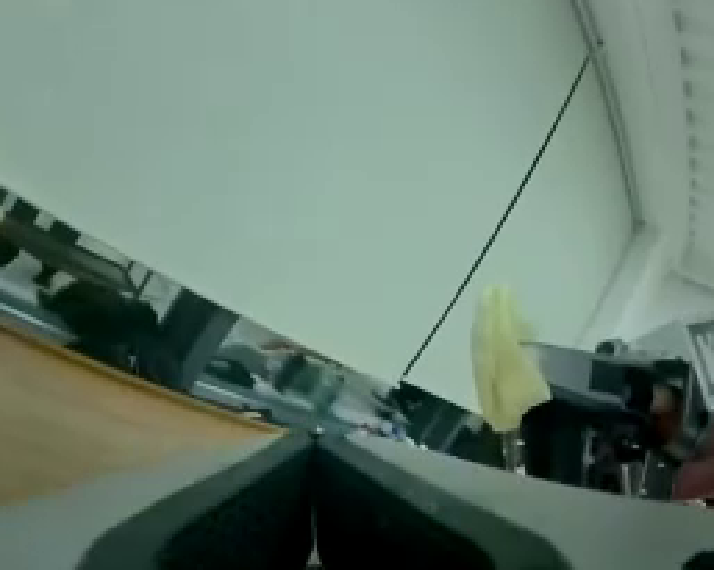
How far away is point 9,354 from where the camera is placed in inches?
16.98

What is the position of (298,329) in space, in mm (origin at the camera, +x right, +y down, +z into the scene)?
(-171, 134, 1238)

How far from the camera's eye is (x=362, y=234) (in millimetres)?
1250

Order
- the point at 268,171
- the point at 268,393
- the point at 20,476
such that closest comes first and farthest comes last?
the point at 20,476, the point at 268,171, the point at 268,393

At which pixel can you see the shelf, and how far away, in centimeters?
[34,404], 40.7 centimeters

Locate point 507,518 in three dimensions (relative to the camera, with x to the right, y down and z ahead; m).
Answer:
(0.028, 0.043, 0.072)

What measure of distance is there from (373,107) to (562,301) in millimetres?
1883

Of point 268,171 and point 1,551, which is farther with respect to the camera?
point 268,171

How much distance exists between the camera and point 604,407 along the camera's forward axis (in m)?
0.246

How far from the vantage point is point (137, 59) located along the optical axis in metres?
0.696

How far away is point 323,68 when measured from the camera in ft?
3.146

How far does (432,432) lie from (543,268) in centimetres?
107.6

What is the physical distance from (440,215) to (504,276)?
609mm

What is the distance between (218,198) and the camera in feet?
3.046

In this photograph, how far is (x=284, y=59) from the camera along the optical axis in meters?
0.889

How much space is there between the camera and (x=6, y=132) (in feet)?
1.959

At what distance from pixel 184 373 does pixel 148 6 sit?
901 mm

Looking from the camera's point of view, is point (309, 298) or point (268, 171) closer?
point (268, 171)
